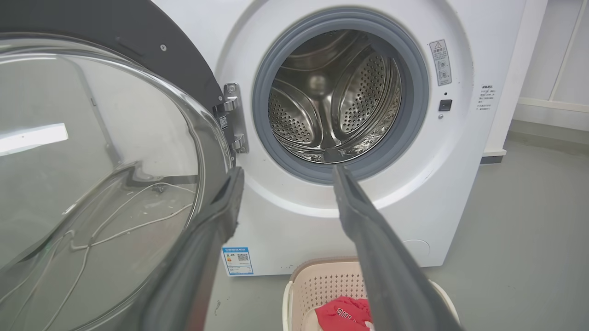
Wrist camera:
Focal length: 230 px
Prompt: How far away from the viewer does the point at column 170, row 224 sit?
Response: That's 11.6 inches.

Prompt: Distance between the point at column 146, row 83 and the point at column 230, row 270 please
Response: That's roughly 21.7 inches.

Prompt: what is distance of the point at column 504, row 167 to the camera
Response: 42.8 inches or so.

Prompt: Is it the case that the point at column 155, row 46 lies farther from the camera than the point at column 418, row 211? Return a boolean.
Response: false

Prompt: Where along the depth axis is the point at column 174, row 202, counting from the camera?
Response: Roughly 11.7 inches from the viewpoint.

Prompt: Which is closer to the camera if you compare the point at column 146, row 83 and the point at column 230, row 270?
Response: The point at column 146, row 83 is closer to the camera.

Prompt: So how far is the point at column 174, row 202 from the point at column 418, row 211?
Response: Approximately 20.2 inches.

